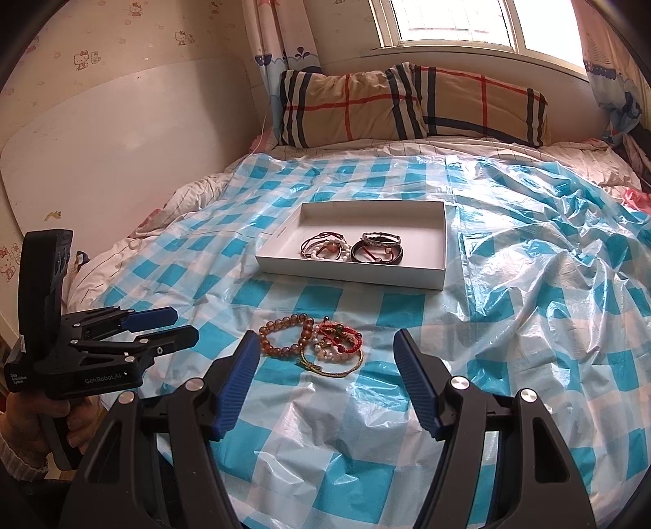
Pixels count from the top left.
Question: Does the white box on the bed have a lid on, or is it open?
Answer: It's open.

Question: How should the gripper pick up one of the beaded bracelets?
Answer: Gently, without pulling hard on the beads.

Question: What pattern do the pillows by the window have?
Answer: They have a plaid pattern of dark and red stripes on a tan background.

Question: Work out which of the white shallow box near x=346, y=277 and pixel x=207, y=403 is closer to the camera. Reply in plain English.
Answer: Comparing the white shallow box near x=346, y=277 and pixel x=207, y=403, the smaller distance from the camera belongs to pixel x=207, y=403.

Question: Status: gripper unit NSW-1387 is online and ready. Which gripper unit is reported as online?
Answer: NSW-1387

